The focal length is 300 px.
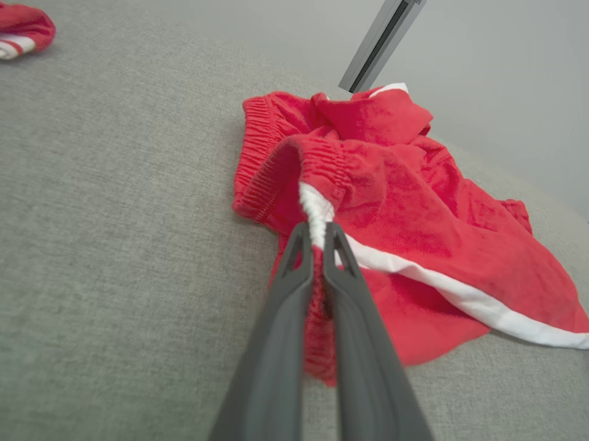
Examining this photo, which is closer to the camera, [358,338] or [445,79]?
[358,338]

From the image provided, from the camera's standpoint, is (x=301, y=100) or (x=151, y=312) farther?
(x=301, y=100)

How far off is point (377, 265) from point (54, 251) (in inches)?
5.18

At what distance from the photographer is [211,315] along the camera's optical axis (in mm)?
129

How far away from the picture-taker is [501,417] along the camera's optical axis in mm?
154

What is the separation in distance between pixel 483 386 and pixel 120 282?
191mm

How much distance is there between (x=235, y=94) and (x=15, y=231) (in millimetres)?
167

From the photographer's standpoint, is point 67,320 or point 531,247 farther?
point 531,247

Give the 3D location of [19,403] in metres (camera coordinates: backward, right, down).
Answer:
(-0.095, -0.083, 0.056)

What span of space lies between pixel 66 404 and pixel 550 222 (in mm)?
497

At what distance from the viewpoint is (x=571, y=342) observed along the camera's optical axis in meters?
0.212

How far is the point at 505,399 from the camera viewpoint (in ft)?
0.530

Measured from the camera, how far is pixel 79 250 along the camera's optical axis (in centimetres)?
12.6

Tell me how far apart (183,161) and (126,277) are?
7.2 cm

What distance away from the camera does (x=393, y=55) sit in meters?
0.619

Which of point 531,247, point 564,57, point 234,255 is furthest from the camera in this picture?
point 564,57

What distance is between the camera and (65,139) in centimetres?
15.3

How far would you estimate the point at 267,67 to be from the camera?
30.5 centimetres

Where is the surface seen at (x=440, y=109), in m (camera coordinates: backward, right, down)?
(-0.693, 0.354, -0.272)

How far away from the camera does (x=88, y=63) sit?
0.635 feet

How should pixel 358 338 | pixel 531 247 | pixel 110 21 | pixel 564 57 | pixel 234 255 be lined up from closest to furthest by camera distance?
pixel 358 338 < pixel 234 255 < pixel 531 247 < pixel 110 21 < pixel 564 57

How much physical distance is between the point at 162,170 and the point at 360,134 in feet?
0.398

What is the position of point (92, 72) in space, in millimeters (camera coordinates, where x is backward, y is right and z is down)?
(-190, -124, -91)
